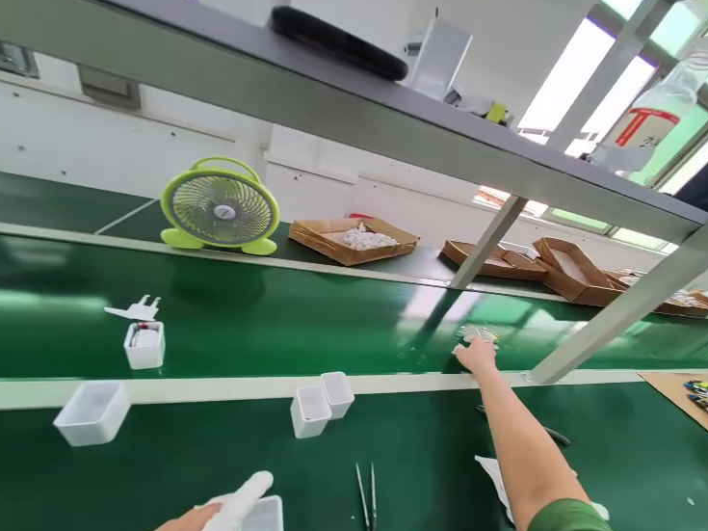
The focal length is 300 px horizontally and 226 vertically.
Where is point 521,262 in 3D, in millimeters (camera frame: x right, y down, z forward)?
(748, -24, 1246)

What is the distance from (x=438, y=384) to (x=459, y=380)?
0.040 m

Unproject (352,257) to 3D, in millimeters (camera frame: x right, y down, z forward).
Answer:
(3, -27, 838)

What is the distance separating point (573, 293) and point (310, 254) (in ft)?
3.232

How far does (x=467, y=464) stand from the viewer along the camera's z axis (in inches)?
12.92

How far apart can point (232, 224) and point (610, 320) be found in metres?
0.798

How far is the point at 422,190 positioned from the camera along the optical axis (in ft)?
6.677

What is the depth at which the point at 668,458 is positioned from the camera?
0.379 meters

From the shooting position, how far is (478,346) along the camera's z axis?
51.6 centimetres

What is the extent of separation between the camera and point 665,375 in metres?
0.632

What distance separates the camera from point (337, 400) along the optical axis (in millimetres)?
354

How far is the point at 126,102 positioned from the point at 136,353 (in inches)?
73.78

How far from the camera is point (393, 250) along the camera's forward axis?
39.03 inches

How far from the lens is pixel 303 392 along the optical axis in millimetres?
363

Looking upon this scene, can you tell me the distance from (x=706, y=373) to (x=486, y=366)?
2.972 ft

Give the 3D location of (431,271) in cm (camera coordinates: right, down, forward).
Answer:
(26.5, 2.7, 98.6)

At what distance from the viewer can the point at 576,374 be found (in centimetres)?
60.2
